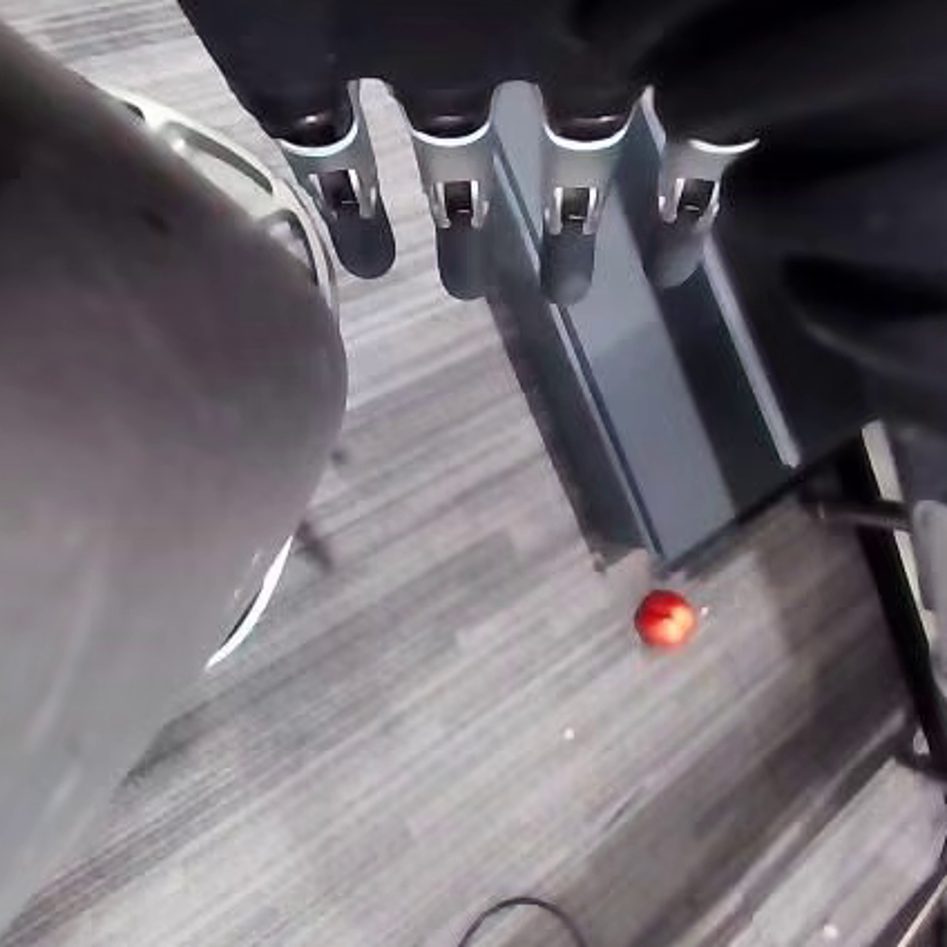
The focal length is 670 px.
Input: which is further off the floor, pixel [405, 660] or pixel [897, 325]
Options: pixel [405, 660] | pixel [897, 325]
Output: pixel [897, 325]
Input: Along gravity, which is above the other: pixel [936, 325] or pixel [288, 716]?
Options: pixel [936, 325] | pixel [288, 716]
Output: pixel [936, 325]
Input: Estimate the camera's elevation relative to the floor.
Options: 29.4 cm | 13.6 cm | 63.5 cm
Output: 63.5 cm
